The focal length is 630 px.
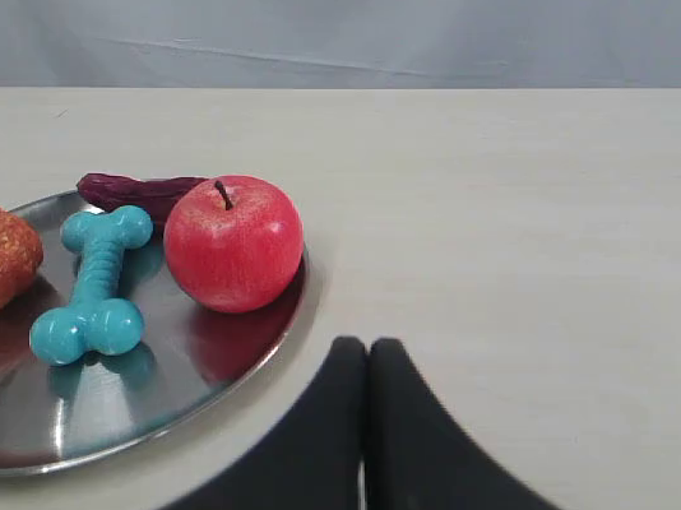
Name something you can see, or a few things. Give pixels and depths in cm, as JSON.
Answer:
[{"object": "shiny steel plate", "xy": [112, 409], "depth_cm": 33.8}, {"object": "red apple", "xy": [234, 242], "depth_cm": 35.2}, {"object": "turquoise bone", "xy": [93, 288], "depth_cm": 38.2}]

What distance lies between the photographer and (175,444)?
1.060ft

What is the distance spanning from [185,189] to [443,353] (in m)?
0.219

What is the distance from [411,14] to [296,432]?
2.966 feet

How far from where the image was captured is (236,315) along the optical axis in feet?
1.276

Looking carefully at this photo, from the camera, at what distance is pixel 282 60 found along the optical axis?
3.156 feet

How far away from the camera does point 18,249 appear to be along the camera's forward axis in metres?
0.401

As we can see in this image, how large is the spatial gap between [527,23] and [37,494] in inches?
32.95

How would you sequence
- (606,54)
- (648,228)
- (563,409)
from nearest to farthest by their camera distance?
1. (563,409)
2. (648,228)
3. (606,54)

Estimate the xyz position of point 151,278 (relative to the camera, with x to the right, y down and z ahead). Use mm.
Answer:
(-127, 16, 426)

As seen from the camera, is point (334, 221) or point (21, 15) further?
point (21, 15)

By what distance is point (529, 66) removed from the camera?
3.039ft

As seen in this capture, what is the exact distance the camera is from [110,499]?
302 millimetres

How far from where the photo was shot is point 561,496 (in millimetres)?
289

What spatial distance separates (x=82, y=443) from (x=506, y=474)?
0.973 feet

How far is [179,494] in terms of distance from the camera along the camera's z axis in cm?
30.1

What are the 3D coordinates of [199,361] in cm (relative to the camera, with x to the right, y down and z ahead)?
(-8.0, 6.0, 36.1)

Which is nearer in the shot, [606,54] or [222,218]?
[222,218]
